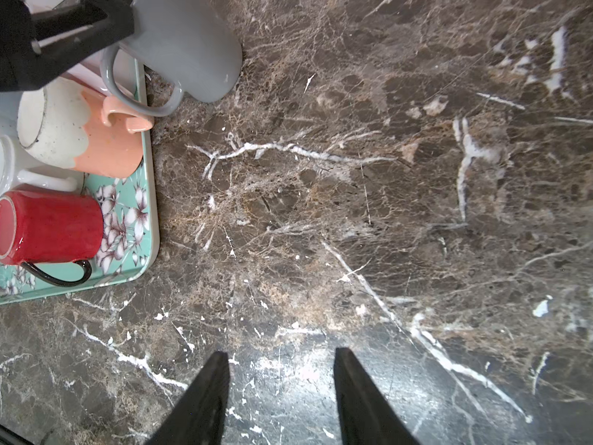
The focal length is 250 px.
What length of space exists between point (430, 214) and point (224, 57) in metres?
0.231

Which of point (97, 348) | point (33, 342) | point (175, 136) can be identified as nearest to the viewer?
point (175, 136)

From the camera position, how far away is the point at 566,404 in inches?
6.51

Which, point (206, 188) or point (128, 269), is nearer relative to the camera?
point (206, 188)

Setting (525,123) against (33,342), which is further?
(33,342)

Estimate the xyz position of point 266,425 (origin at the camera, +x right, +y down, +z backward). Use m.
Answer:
(-0.029, 0.181, -0.237)

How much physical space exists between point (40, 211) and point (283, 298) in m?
0.302

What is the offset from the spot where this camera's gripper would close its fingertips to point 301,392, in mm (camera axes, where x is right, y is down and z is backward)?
(11, 93, -131)

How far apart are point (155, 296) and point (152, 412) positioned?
0.129 meters

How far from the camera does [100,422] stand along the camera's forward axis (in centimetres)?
32.7

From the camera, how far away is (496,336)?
0.179 meters

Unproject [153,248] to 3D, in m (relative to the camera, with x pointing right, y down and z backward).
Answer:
(-0.166, 0.028, -0.278)

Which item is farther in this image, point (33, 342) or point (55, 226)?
point (33, 342)

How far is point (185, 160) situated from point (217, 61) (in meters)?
0.108

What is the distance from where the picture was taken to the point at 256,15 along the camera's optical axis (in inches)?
10.25

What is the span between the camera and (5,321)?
439 mm

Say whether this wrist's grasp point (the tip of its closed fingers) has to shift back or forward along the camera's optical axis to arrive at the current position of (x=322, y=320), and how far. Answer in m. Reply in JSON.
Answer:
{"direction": "forward", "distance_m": 0.128}

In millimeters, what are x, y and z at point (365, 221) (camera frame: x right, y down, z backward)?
(57, 0, -212)

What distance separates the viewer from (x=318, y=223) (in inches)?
8.92

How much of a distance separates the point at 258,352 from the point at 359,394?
0.197m

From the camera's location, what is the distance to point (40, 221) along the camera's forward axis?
272mm

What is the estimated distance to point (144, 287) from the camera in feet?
1.001

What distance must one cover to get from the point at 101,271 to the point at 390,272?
0.371 metres

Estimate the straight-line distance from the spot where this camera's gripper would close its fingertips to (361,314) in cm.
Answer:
13.2

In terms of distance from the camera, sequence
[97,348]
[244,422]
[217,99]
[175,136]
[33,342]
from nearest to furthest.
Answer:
[244,422] → [217,99] → [175,136] → [97,348] → [33,342]

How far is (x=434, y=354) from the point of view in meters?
0.191

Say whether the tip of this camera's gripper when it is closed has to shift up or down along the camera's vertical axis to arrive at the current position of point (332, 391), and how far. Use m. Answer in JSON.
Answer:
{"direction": "down", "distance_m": 0.086}
